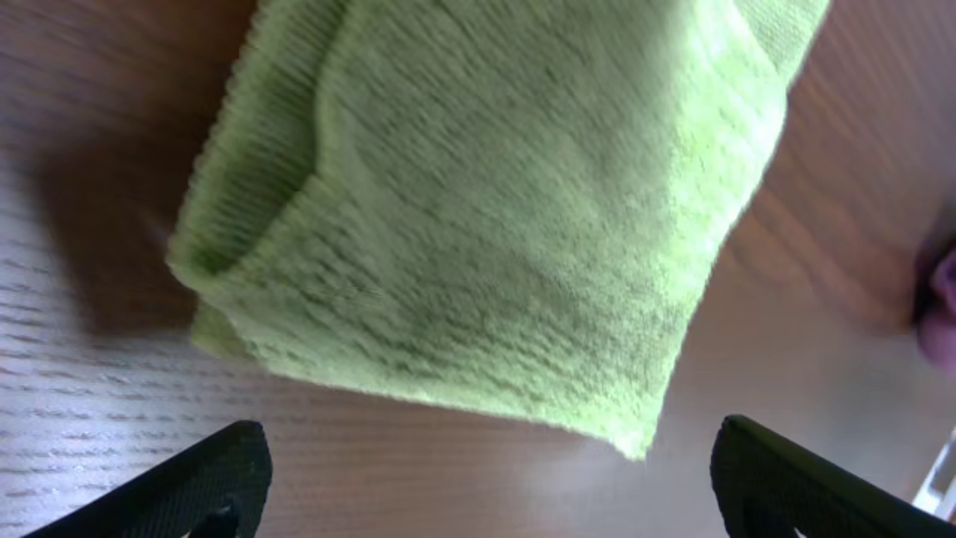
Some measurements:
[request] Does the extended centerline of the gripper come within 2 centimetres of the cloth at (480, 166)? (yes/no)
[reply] no
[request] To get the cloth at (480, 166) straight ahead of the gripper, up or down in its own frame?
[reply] Move up.
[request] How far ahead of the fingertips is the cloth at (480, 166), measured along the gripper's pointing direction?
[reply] Estimated 3.9 centimetres.
